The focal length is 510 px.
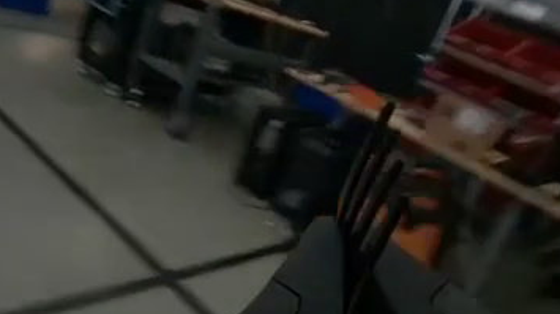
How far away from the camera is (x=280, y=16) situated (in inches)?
147.74

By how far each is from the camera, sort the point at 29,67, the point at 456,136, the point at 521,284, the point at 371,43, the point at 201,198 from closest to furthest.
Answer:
the point at 456,136
the point at 201,198
the point at 521,284
the point at 29,67
the point at 371,43

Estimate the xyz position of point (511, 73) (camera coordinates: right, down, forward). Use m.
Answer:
(1.637, -0.589, 3.517)

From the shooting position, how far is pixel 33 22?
4968mm

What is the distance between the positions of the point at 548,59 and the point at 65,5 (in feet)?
14.29

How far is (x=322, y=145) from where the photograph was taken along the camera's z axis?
284.4cm

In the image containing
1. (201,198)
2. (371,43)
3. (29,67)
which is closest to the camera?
(201,198)

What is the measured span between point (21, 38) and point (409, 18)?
330.1 centimetres

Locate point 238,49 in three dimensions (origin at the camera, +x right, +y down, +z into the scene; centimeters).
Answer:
(-29.4, -78.2, 374.4)

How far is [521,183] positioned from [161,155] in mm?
2083

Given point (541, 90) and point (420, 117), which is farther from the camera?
point (541, 90)

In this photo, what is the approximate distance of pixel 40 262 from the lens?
1910 millimetres

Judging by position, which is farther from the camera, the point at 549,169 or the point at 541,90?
the point at 541,90

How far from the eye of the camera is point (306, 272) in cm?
7.8

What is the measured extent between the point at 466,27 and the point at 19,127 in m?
3.06

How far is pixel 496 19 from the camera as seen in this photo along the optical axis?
144.32 inches

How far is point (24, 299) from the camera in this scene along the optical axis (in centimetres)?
171.2

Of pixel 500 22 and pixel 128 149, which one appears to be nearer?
pixel 128 149

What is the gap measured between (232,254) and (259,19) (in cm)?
193.6

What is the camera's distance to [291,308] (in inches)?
2.61

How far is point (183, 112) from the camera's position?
3646 mm

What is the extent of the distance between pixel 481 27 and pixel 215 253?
8.588 feet

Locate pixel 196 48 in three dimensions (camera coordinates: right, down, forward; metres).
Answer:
(-0.574, -0.753, 3.566)
